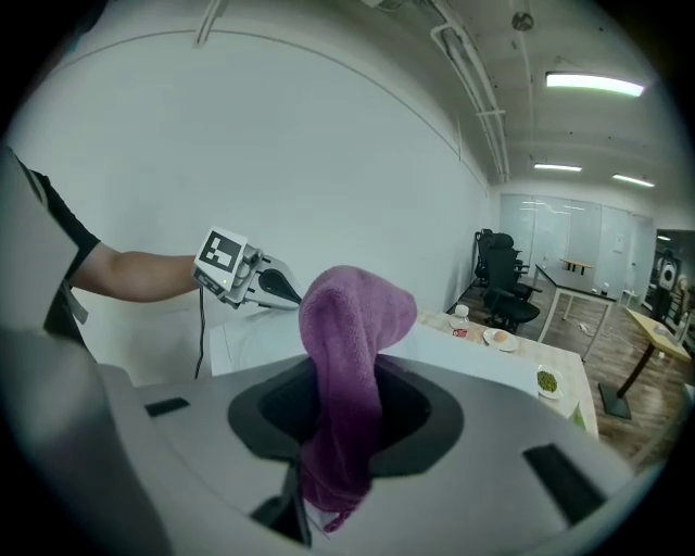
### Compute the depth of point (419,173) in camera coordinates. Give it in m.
1.09 meters

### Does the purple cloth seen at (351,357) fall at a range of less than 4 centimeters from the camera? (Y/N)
N

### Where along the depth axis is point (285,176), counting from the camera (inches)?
21 inches

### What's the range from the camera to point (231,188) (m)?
0.44 meters

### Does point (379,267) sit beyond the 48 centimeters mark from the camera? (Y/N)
Y

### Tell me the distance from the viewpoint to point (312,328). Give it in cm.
8 centimeters

